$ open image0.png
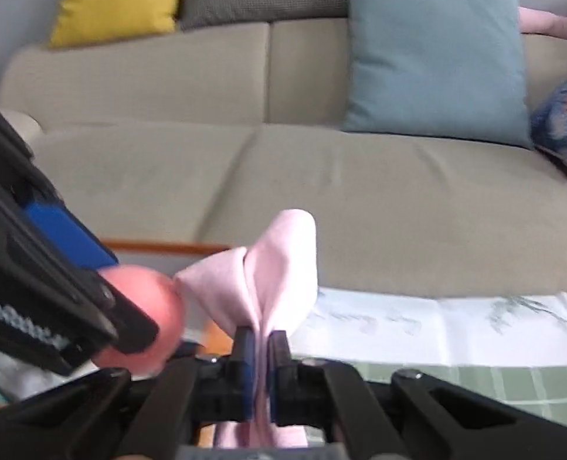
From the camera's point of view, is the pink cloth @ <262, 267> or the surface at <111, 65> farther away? The surface at <111, 65>
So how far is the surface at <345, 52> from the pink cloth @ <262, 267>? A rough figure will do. About 978 millimetres
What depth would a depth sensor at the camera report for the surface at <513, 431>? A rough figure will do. About 65 millimetres
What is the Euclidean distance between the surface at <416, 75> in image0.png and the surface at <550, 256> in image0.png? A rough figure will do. About 521 millimetres
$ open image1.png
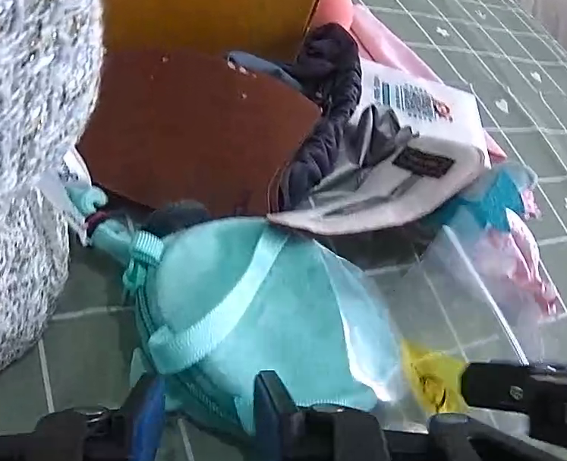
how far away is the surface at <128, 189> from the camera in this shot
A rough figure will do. About 232 millimetres
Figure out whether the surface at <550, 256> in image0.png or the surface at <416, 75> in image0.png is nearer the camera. The surface at <550, 256> in image0.png
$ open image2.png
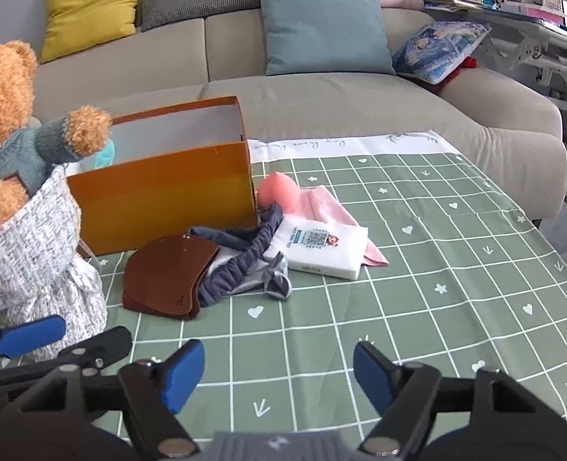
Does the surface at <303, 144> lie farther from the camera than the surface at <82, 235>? Yes
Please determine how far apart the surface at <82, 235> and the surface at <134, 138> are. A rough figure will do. About 212 millimetres
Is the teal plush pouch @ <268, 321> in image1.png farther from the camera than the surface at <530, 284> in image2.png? No
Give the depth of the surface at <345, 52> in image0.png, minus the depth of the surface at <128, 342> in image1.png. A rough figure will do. 815 millimetres
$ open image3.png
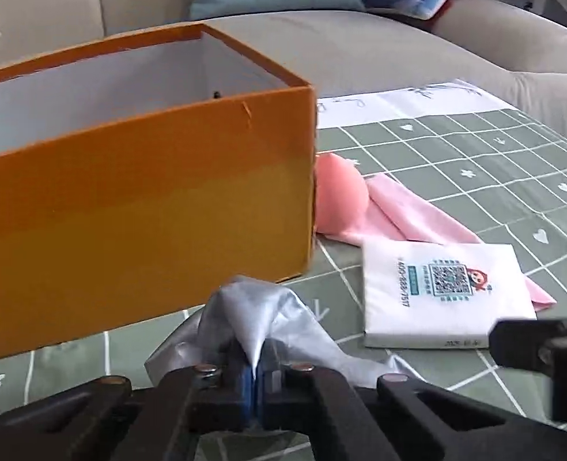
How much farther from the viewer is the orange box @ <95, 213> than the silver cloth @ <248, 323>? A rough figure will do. About 45 millimetres
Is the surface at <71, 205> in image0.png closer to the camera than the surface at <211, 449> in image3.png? No
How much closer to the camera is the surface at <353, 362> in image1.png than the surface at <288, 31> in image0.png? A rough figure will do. 867 millimetres
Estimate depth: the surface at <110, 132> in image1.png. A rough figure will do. About 237 millimetres
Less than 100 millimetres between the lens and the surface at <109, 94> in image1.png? No
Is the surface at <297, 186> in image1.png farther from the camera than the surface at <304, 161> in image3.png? Yes
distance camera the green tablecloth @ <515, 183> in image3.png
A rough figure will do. About 339 millimetres
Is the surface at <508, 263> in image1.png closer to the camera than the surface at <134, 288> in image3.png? No
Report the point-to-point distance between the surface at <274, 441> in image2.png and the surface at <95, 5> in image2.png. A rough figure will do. About 1543 millimetres
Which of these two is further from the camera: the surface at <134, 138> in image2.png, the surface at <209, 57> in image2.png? The surface at <209, 57> in image2.png
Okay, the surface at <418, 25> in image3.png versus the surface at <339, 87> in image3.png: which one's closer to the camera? The surface at <339, 87> in image3.png
